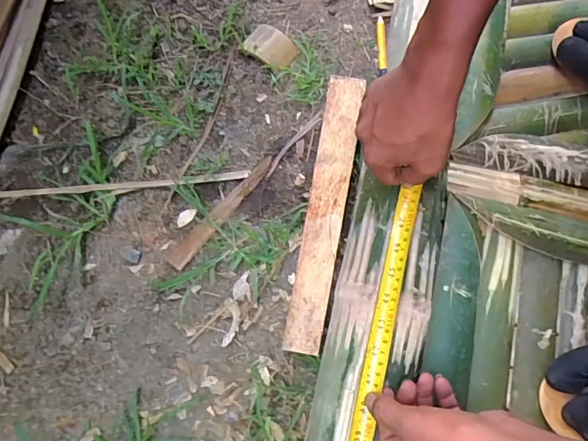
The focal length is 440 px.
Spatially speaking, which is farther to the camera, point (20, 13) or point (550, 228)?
point (20, 13)

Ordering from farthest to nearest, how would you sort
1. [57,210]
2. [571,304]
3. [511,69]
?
[57,210] > [511,69] > [571,304]

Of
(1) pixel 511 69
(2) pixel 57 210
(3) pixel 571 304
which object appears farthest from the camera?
(2) pixel 57 210

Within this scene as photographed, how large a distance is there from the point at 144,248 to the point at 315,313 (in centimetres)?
23.5

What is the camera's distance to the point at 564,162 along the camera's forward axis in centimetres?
47.2

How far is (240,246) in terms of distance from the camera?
0.565 metres

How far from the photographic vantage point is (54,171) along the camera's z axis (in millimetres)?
621

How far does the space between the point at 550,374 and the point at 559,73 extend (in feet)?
1.148

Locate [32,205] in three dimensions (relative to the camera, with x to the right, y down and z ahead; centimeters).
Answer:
(-33.8, -1.9, 60.4)

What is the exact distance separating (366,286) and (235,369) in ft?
0.669

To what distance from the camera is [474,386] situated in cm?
42.7

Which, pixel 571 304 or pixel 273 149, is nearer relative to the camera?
pixel 571 304

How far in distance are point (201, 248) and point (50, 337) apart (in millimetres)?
209

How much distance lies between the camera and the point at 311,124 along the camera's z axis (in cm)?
60.5

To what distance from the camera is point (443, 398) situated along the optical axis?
0.393m

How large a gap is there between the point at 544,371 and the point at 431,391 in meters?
0.135

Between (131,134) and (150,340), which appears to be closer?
(150,340)

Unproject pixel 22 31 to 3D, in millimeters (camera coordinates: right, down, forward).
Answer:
(-373, -261, 636)

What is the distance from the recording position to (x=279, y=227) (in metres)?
0.564

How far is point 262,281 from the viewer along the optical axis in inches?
21.60

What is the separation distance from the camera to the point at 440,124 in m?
0.339

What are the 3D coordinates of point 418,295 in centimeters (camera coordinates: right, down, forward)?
(12.3, 7.4, 43.4)

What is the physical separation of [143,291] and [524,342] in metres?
0.438
